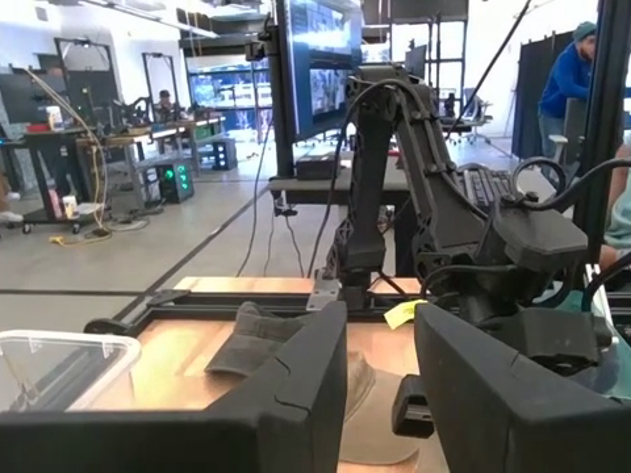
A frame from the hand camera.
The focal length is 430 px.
1. When you look at this picture and think about how far things are from the camera, which would you say is nearer, point (74, 212) or point (433, 376)?
It's point (433, 376).
2. When you look at this picture and think about how far things are from the camera, which would you say is nearer, point (483, 410) or point (579, 326)?
It's point (483, 410).
3. When you look at this picture and think about how far things are from the camera, which would you say is nearer, point (93, 302) or point (317, 425)?
It's point (317, 425).
4. Find the depth of point (246, 237). I need it in inches.
It's 150.3 inches away.
5. So how far is point (246, 237) from point (93, 302) in inches?
Estimated: 54.0 inches.
